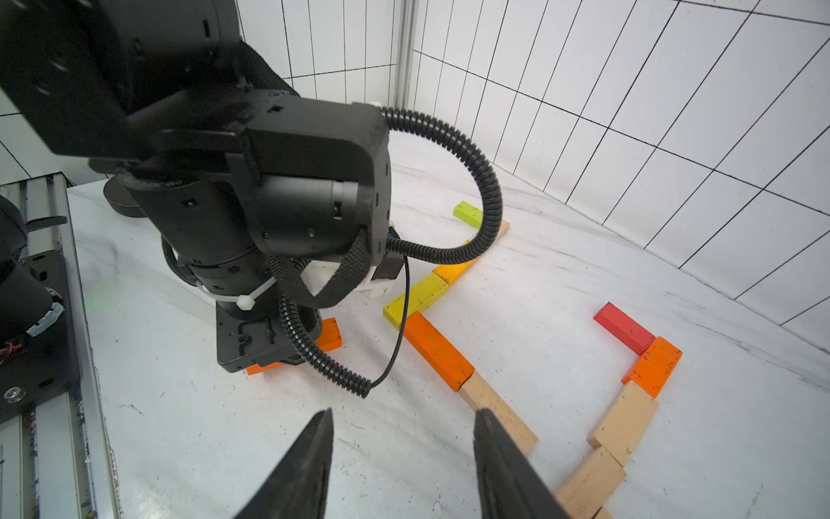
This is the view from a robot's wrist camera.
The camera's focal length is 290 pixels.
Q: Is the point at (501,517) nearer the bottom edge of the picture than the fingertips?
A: yes
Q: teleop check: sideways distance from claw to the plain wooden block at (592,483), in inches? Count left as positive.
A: -6
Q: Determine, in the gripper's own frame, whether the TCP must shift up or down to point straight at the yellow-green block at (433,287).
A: down
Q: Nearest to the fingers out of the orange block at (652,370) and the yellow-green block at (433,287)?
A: yellow-green block
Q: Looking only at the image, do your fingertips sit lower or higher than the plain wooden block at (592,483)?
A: higher
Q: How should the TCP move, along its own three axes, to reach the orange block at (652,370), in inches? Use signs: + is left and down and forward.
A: [-11, 6, 7]
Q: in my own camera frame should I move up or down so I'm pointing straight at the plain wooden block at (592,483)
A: down
